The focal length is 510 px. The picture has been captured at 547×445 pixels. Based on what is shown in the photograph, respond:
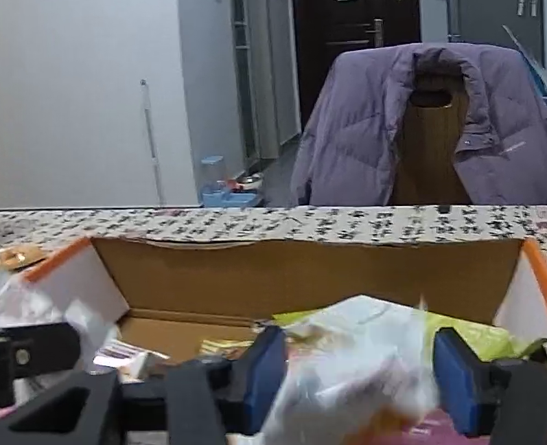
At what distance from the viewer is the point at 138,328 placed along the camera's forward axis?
38.9 centimetres

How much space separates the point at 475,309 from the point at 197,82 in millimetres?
2808

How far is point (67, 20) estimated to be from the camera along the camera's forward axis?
2.77 metres

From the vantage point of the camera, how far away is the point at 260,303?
1.205ft

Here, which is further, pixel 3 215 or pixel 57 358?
pixel 3 215

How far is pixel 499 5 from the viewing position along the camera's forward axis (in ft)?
8.34

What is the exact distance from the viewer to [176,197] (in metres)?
2.98

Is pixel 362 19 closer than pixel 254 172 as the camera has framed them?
No

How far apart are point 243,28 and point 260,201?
1.47 metres

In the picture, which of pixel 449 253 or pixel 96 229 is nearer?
pixel 449 253

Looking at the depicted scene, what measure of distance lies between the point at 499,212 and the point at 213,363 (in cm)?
51.8

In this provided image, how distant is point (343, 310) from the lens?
0.29 metres

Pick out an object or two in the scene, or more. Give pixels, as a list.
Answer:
- crinkled white-and-clear packet [352,375]

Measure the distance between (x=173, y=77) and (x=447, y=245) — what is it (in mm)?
2646

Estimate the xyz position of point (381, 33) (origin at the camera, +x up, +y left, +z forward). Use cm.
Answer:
(173.3, -95.3, 439.1)

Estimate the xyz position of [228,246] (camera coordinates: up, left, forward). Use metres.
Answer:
(-0.017, 0.032, 0.360)

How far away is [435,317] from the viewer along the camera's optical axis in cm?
25.1

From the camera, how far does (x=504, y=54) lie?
1010mm
